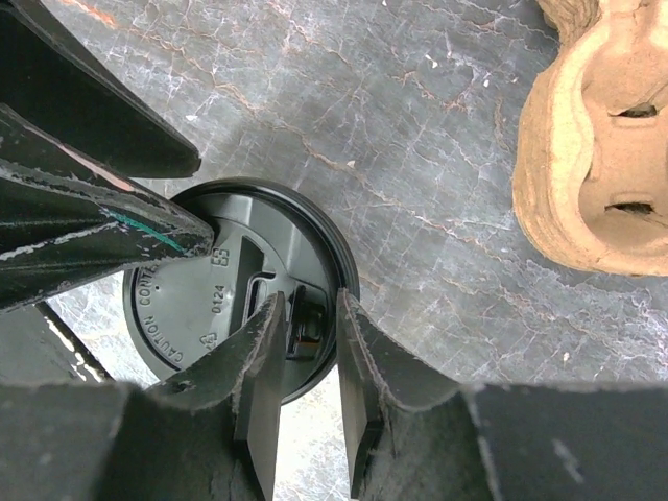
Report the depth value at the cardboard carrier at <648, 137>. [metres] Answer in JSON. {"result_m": 0.218}
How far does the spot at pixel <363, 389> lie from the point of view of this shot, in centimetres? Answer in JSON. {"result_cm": 7.8}
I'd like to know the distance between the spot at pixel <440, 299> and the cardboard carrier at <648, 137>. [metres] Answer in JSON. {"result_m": 0.130}
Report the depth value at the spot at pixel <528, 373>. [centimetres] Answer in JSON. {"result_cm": 26.9}
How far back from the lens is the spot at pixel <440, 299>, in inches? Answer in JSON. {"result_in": 10.7}
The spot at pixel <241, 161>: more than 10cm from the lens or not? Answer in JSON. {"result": true}
